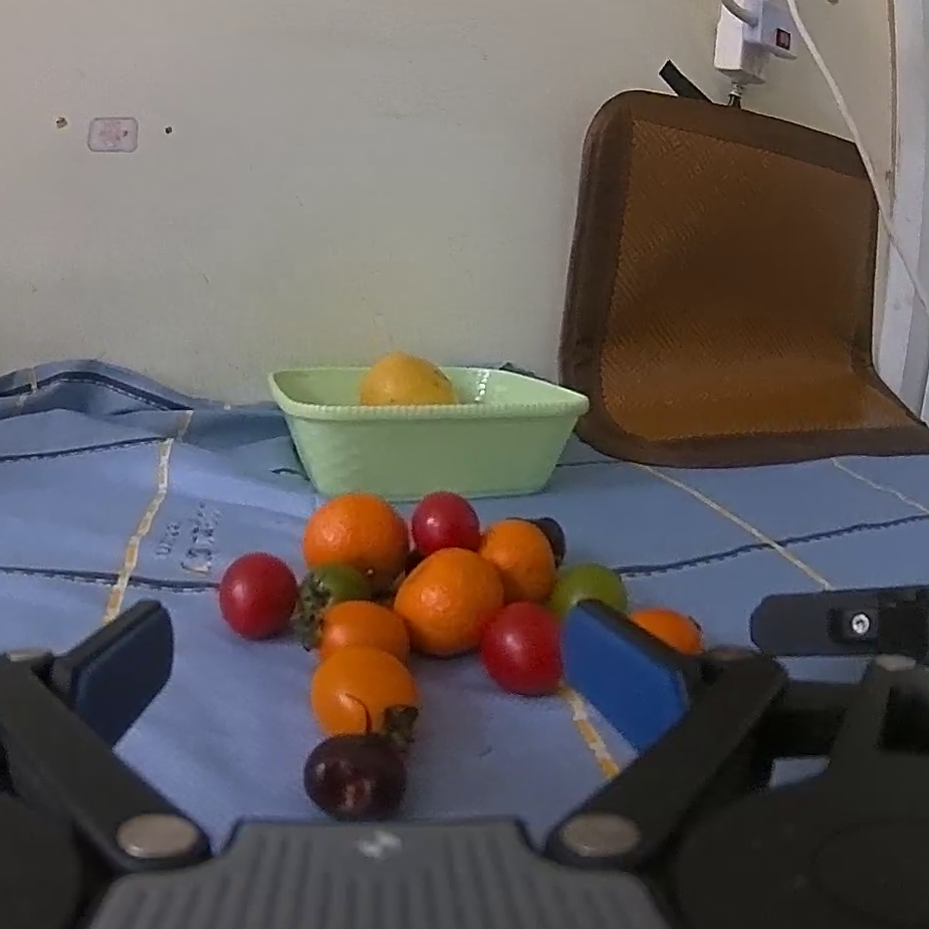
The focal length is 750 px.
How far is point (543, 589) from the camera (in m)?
0.266
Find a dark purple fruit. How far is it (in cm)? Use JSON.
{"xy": [351, 774], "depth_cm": 17.1}
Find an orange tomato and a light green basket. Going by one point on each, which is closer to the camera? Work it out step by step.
Orange tomato: at (451, 593), depth ≈ 24.3 cm
Light green basket: at (496, 443), depth ≈ 39.1 cm
Compare the depths: 24.3 < 39.1
Closer: orange tomato
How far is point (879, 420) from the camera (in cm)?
56.5
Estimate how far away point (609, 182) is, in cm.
52.6
